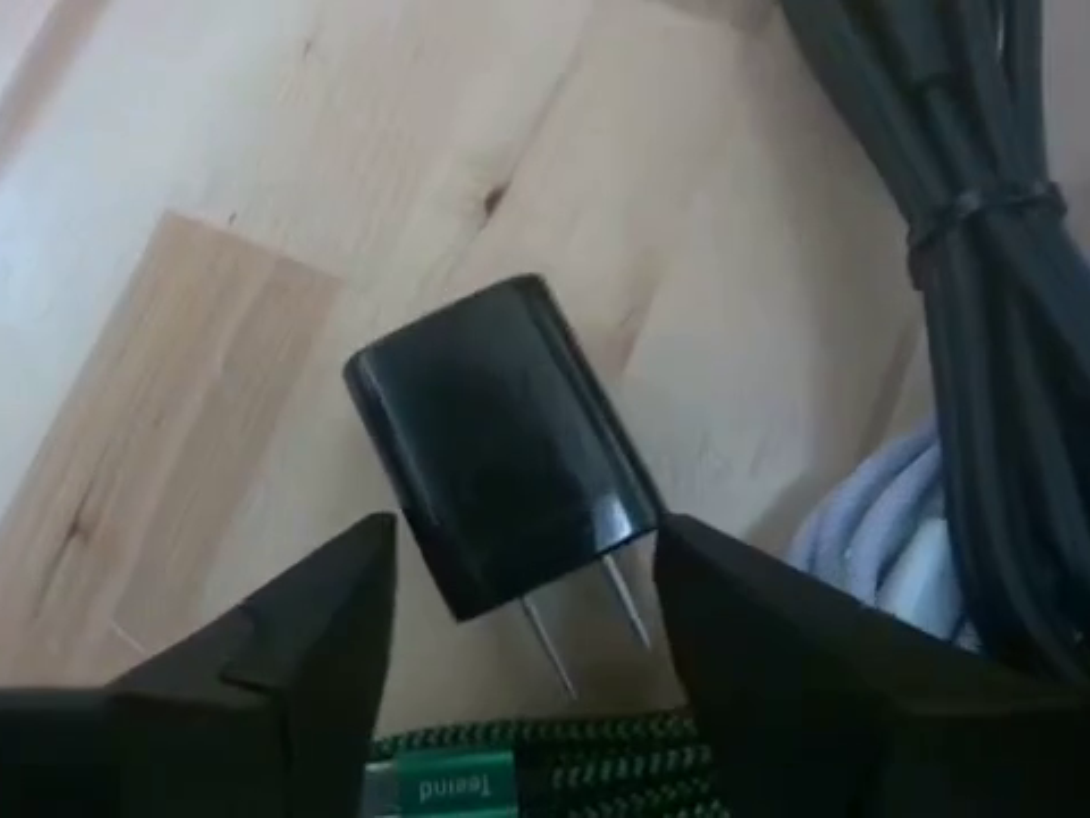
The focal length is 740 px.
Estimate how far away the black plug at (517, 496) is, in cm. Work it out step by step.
Actual size ≈ 3.3 cm
Opposite edges: (419, 546), (630, 440)
Apparent size = √((630 - 419)² + (546 - 440)²) = 236 px
Distance from the camera = focal length · actual size / apparent size = 740 · 3.3 / 236 = 10.3 cm
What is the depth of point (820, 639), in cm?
6.8
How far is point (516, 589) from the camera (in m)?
0.101
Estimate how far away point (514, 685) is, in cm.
12.0
